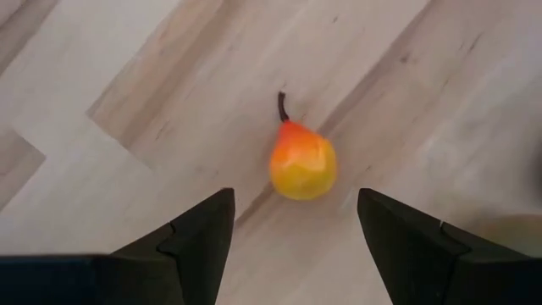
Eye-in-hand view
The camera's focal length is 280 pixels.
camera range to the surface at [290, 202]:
14.1cm
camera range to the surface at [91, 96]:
13.6cm
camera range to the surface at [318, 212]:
14.2cm
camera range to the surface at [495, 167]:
14.2cm
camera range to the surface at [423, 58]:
13.7cm
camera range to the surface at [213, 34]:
13.5cm
